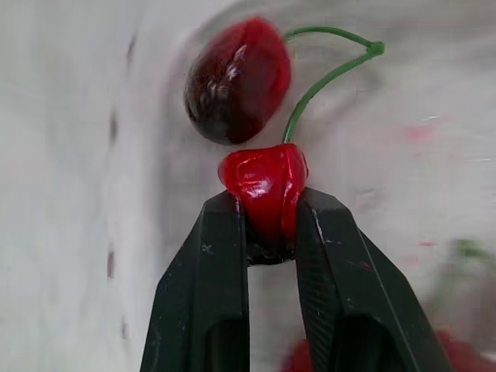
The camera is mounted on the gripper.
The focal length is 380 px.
the cherry at pixel (238, 80) maximum length	1.5 inches
gripper opening for the cherry at pixel (238, 80)	1.0 inches
point-to-point distance the green stem at pixel (374, 49)–the cherry at pixel (238, 80)	1.6 inches
